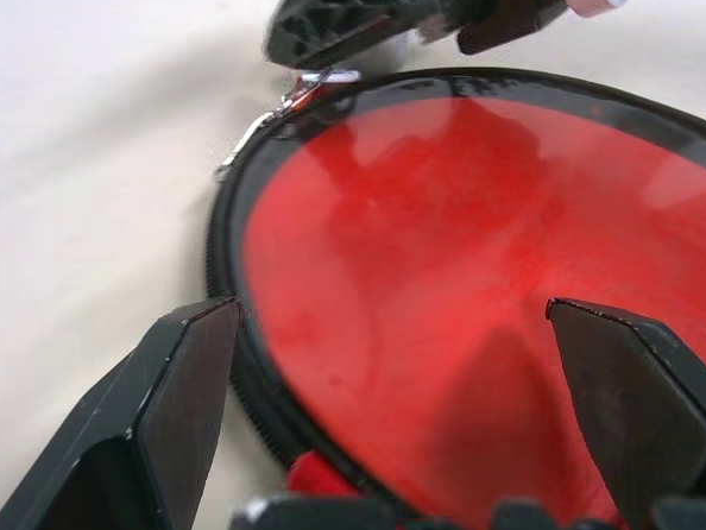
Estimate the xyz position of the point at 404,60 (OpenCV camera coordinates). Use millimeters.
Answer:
(26, -103, 235)

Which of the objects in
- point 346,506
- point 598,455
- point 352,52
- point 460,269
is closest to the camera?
point 346,506

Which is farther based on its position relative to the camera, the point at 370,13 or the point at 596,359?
the point at 370,13

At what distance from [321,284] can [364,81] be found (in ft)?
0.330

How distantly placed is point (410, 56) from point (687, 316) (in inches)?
6.98

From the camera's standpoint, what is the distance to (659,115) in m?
0.180

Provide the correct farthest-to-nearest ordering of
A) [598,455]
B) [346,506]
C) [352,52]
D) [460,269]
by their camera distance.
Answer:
[352,52]
[460,269]
[598,455]
[346,506]

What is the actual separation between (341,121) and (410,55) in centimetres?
8.6

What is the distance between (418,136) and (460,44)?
0.049m

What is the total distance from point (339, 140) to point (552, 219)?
0.259ft

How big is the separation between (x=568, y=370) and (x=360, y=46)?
0.147 metres

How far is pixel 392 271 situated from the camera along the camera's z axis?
0.136 m

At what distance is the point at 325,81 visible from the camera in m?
0.204

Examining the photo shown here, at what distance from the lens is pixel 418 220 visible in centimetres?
15.1

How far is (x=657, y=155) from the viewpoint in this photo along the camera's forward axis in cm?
17.0

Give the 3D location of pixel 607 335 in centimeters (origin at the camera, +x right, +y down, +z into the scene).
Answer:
(4.5, 1.2, 8.1)

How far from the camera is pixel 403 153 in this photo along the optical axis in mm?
171

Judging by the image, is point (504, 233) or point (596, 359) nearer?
point (596, 359)

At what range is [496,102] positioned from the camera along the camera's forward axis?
0.619 ft

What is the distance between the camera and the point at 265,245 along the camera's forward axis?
137 mm

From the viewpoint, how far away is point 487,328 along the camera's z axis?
4.75 inches

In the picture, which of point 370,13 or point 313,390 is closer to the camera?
point 313,390

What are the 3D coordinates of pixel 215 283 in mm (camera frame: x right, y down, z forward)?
(-37, 5, 129)
